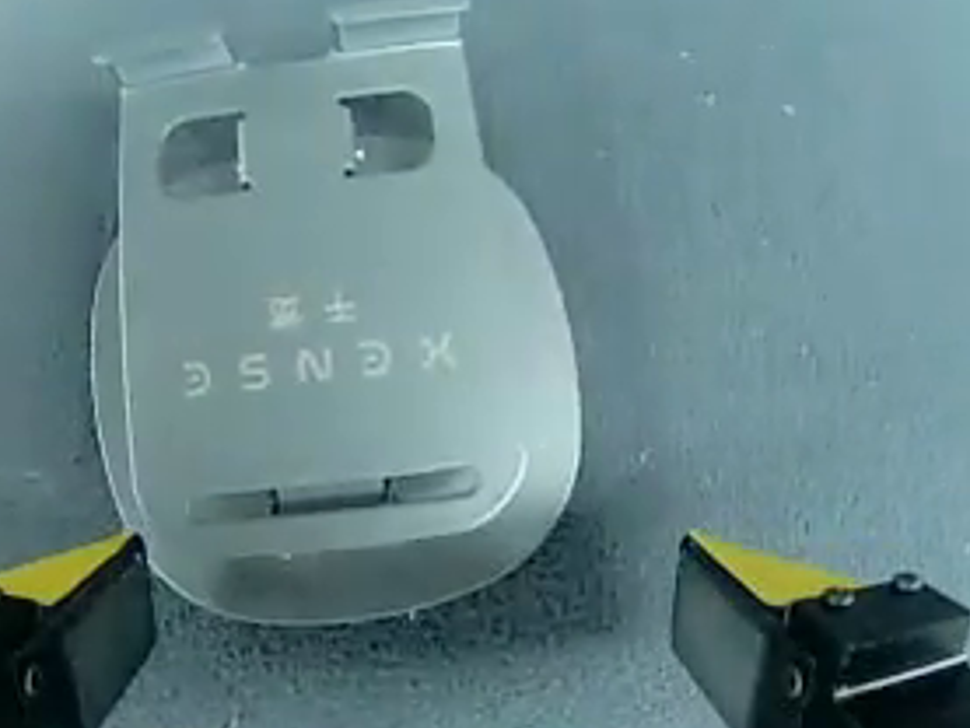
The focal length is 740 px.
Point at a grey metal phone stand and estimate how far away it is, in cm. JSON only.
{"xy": [334, 383], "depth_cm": 10.7}
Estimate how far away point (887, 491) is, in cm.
12.4
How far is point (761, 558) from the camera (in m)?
0.092
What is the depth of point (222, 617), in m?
0.120
